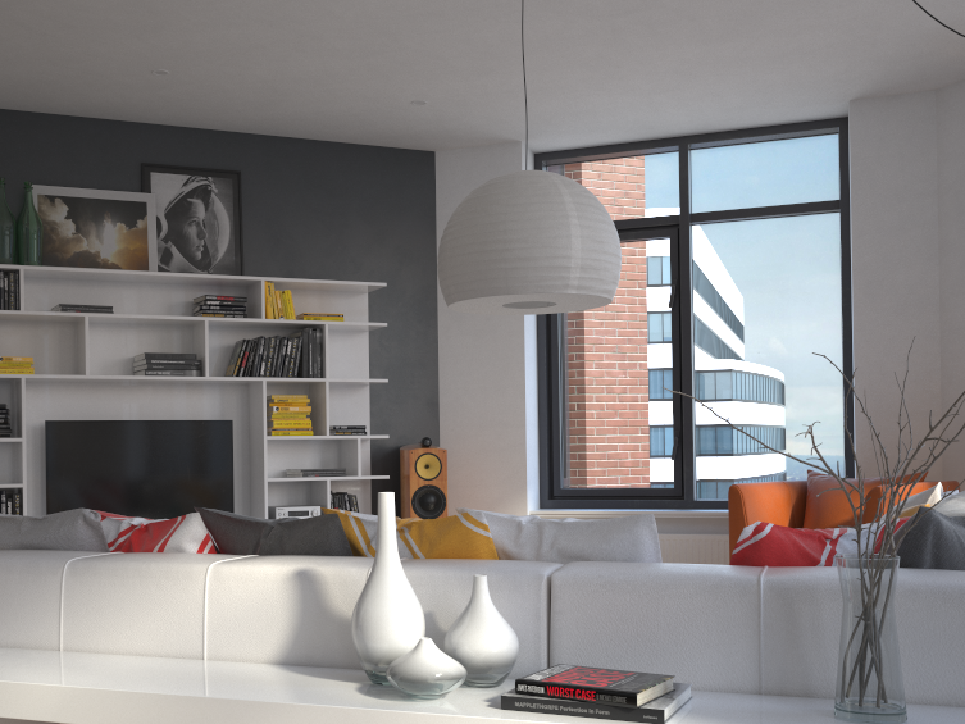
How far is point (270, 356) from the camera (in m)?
6.880
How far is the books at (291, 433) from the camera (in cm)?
698.8
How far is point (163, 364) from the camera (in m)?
6.651
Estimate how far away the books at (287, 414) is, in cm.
701.0
